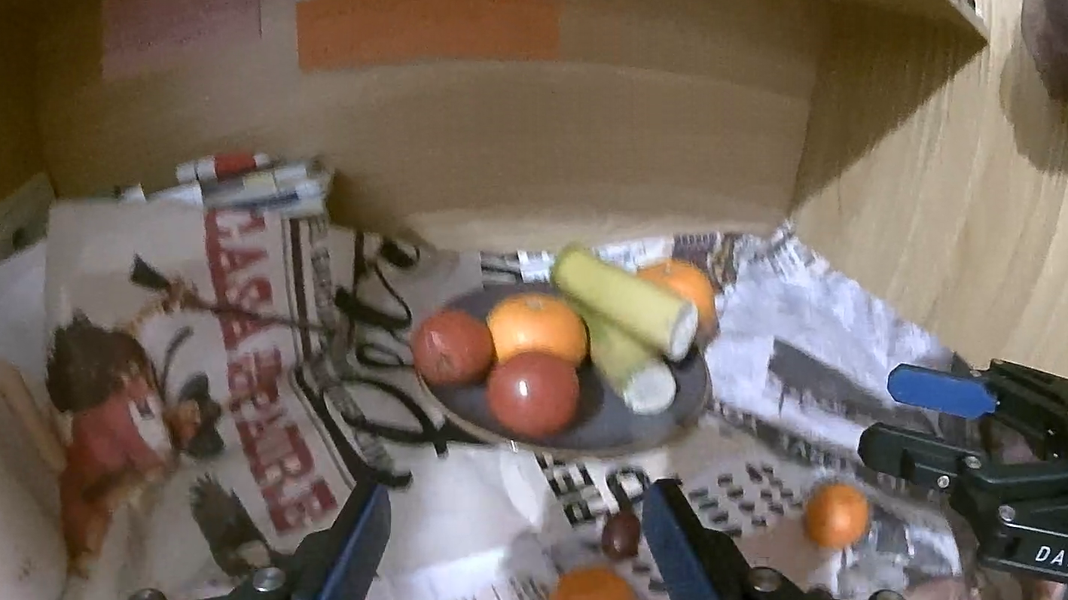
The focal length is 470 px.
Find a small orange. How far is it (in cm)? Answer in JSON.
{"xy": [527, 322], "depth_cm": 27.1}
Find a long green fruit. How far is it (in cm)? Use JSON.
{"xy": [649, 312], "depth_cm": 24.9}
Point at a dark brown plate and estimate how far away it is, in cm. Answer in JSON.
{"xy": [607, 427], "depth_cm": 26.3}
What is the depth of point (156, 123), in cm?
24.2
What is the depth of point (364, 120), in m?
0.309
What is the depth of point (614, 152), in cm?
38.4
